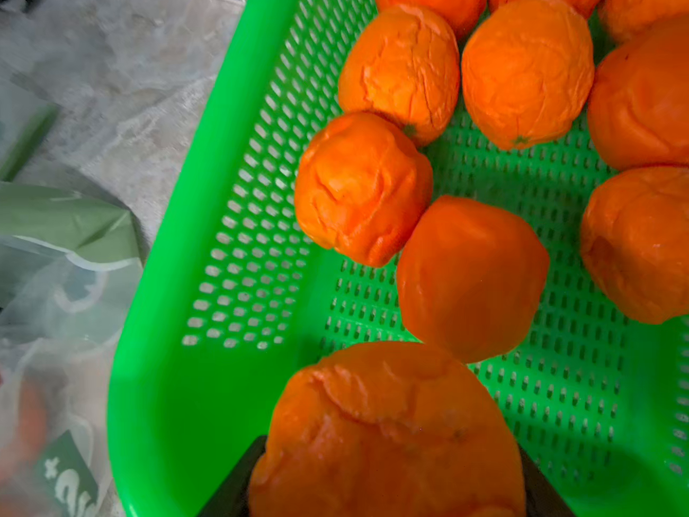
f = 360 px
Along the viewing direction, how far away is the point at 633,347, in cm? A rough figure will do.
Around 18cm.
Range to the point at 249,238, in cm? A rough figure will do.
Around 18cm.
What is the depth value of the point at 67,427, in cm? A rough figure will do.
Around 25cm.
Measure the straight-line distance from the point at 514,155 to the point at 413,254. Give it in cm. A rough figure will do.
Around 11cm.
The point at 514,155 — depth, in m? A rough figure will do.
Around 0.21m.
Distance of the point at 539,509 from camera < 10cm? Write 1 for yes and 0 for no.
1
